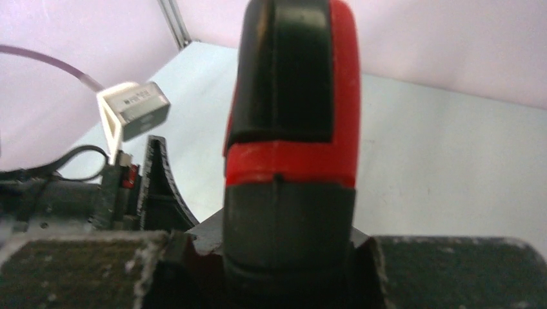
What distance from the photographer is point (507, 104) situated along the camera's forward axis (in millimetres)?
484

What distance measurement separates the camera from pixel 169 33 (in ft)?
2.444

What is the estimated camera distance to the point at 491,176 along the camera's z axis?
0.403 meters

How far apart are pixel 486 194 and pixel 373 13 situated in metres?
0.349

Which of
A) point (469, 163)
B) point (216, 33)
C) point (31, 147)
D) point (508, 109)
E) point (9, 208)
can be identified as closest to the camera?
point (9, 208)

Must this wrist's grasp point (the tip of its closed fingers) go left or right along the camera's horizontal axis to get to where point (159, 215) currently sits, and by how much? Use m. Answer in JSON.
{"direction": "left", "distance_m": 0.073}

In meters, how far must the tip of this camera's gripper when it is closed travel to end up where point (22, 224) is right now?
0.150

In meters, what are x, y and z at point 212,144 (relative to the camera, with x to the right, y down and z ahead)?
(-0.115, -0.019, 0.504)

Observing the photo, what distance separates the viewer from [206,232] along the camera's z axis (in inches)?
3.30

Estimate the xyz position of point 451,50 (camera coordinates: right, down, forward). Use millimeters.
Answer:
(307, -183, 482)

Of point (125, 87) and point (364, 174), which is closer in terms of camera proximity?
point (125, 87)

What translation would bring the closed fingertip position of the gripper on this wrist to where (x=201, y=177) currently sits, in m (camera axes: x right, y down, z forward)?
(-0.122, 0.020, 0.312)

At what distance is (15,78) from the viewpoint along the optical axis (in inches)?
19.17

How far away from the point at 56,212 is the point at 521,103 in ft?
2.203

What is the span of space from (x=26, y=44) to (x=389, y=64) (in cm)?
67.3

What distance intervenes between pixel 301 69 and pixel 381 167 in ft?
1.361

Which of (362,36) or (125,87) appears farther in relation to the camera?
(362,36)

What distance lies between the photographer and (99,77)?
61.4cm

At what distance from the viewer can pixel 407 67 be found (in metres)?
0.542

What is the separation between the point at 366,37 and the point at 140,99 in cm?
46.4

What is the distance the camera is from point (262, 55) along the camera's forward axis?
52mm

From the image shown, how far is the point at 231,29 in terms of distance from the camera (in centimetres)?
67.3

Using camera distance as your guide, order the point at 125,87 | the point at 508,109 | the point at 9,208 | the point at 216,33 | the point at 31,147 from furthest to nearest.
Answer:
1. the point at 216,33
2. the point at 31,147
3. the point at 508,109
4. the point at 125,87
5. the point at 9,208

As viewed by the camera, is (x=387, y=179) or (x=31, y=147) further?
(x=31, y=147)

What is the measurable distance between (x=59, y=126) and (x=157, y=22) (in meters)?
0.344

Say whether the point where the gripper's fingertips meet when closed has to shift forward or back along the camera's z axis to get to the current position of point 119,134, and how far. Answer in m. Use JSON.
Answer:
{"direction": "forward", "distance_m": 0.054}

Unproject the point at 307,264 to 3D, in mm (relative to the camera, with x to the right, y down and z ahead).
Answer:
(5, 18, 46)
